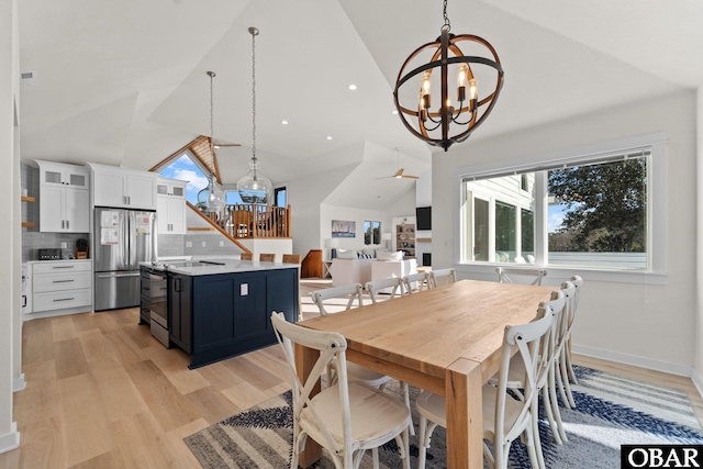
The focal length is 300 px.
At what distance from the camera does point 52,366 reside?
2.85 m

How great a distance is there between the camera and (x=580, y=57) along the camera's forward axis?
8.84 feet

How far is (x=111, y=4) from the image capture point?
230 cm

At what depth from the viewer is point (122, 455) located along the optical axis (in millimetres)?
1690

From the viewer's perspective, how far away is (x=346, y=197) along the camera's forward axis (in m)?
9.96

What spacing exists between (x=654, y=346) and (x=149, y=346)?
202 inches

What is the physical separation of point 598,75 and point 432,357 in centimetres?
318

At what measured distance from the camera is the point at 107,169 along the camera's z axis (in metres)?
5.12

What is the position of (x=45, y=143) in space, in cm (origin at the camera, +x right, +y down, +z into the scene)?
(-476, -142, 465)

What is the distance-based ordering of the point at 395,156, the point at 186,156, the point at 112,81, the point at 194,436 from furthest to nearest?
the point at 186,156 > the point at 395,156 > the point at 112,81 > the point at 194,436

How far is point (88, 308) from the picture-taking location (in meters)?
4.97

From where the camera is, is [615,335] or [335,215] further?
[335,215]

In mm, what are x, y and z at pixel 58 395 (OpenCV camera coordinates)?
(-2270, 1252, 2318)

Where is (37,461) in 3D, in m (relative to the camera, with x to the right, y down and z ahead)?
(-1.71, 1.24, 1.63)

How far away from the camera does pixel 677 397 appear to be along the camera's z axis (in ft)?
7.52

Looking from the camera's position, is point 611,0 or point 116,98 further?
point 116,98

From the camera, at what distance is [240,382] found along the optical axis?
258 cm

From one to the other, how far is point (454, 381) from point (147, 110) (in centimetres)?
621

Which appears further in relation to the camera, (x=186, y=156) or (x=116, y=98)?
(x=186, y=156)

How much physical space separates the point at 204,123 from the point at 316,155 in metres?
3.11

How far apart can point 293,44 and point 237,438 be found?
4151 mm

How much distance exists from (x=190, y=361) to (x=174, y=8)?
325cm

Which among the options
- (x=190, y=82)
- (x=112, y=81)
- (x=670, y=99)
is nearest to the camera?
(x=670, y=99)
